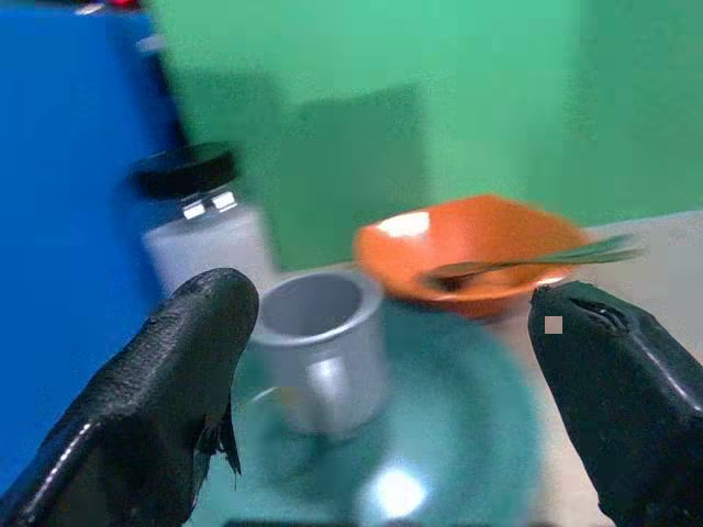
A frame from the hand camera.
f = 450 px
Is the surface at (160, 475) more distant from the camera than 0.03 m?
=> Yes
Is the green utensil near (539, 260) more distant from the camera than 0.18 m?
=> Yes
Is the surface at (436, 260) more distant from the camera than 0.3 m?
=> Yes
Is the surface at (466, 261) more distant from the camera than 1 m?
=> No
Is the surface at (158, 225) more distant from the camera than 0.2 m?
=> Yes
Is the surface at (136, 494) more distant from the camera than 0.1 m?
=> No
